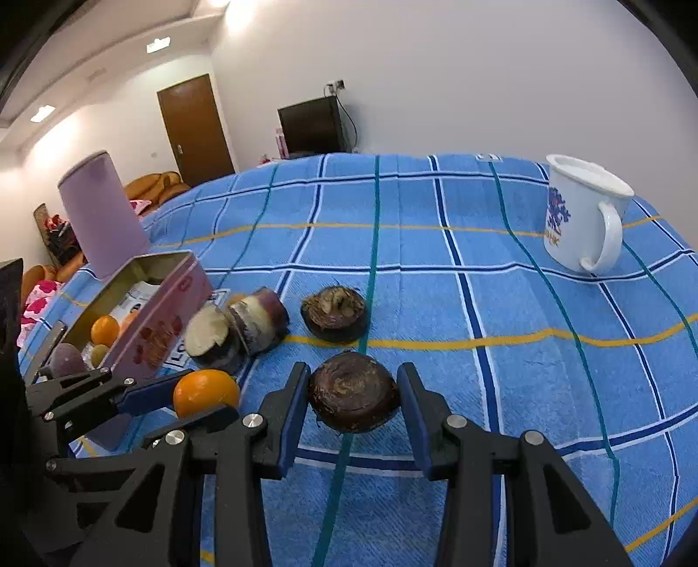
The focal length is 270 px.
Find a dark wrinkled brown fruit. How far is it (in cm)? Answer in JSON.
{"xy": [352, 392], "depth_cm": 10.5}
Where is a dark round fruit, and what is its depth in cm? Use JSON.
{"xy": [335, 315], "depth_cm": 16.9}
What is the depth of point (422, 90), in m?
1.016
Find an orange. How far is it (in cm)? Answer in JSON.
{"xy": [200, 391], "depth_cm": 11.9}
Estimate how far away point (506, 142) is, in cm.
88.7
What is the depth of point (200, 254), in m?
0.322
